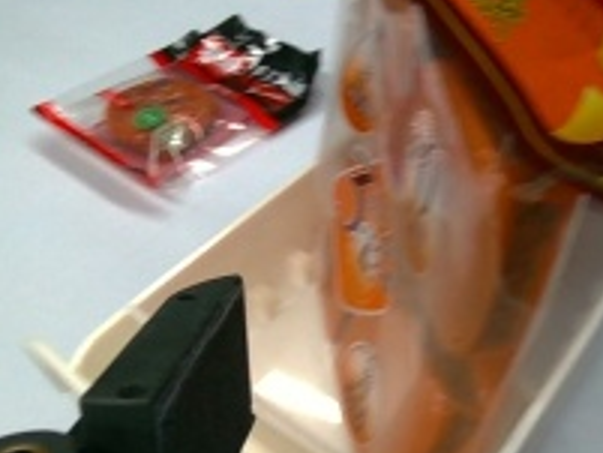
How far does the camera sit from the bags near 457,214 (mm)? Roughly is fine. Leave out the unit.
154

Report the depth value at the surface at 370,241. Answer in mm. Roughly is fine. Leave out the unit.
209

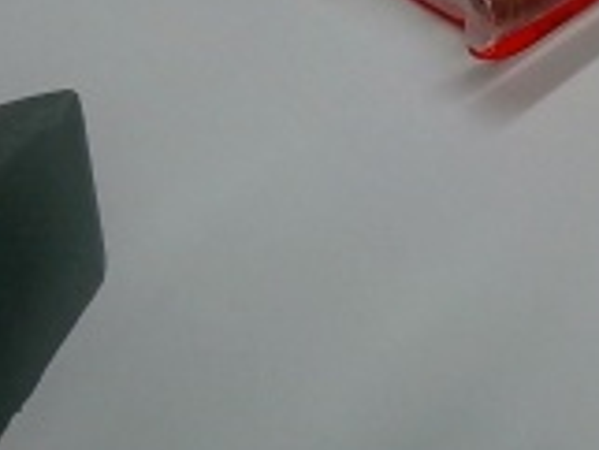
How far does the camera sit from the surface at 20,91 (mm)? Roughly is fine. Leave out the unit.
273

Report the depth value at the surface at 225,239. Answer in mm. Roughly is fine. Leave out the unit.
241

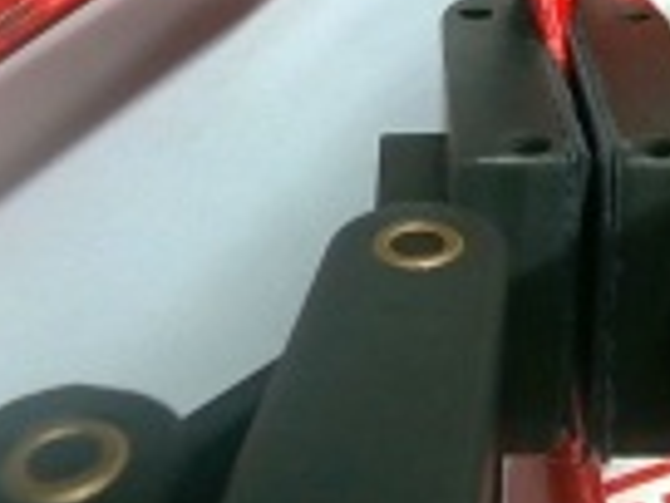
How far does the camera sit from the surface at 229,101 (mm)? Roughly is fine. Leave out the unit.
168

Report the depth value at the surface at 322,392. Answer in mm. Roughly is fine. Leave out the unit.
65

